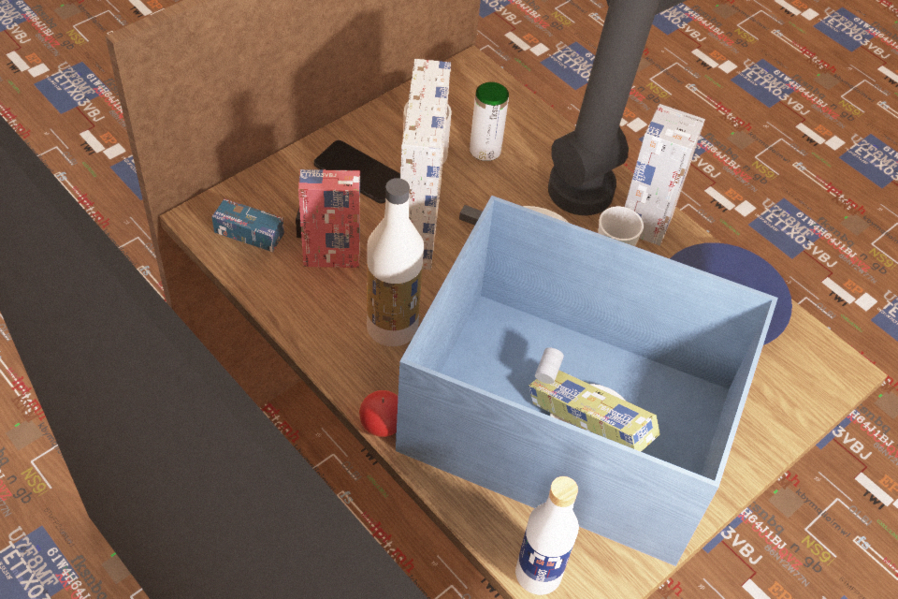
> How far would I have to move to get from the point at <612, 165> to the box at <596, 411> in a straight line?
A) 0.46 m
B) 0.95 m
A)
> How far would I have to move to get from the bottle at <394, 271> to the can at <488, 121> in a straight line?
A) 1.31 m
B) 0.73 m
C) 0.41 m
D) 0.23 m
C)
> How far would I have to move to get from the point at <298, 212> to the point at <236, 538> in a straight line?
A) 0.67 m
B) 0.32 m
A)
> How far would I have to move to get from the point at <72, 573> to the point at <889, 577> in a straight line?
A) 0.69 m
B) 1.05 m
C) 2.43 m
D) 1.60 m
D)
> How far would I have to move to get from the point at <526, 253> to the point at <480, 383> in a straight line?
A) 0.09 m
B) 0.20 m
C) 0.13 m
D) 0.06 m
B)
> For the point at <612, 165> and the bottle at <394, 271>, how much farther from the camera is the first?
A) 0.26 m
B) 0.41 m
C) 1.03 m
D) 0.65 m
A)
